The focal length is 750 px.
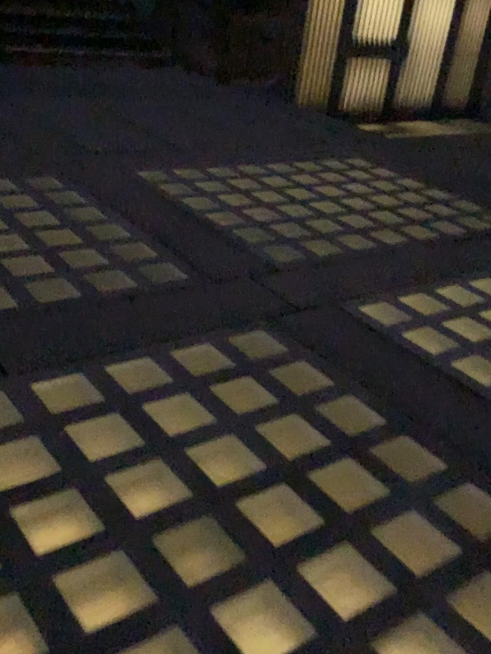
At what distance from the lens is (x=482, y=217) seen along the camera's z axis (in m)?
4.83

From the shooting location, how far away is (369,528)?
6.84ft

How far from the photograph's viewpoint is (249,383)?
268 cm

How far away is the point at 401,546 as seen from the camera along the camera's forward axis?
2.04 m

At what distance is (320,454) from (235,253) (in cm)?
160

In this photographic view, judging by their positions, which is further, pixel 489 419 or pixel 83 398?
pixel 489 419

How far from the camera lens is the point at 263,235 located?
13.2 ft

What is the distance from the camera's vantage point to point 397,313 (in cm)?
335

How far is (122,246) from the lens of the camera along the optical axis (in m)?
3.62

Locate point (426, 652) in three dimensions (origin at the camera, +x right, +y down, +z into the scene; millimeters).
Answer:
(415, 746, 1741)

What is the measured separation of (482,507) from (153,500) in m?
0.97

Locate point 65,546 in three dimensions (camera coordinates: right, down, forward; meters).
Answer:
(-0.45, 0.55, 1.89)

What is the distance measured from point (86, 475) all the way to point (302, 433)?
713 mm

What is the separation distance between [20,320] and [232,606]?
1.52m

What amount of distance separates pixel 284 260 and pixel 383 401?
125 centimetres

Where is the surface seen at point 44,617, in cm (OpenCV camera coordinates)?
(-45, 65, 171)

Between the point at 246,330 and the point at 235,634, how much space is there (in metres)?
1.46

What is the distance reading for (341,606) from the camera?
184cm

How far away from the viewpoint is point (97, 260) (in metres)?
3.44
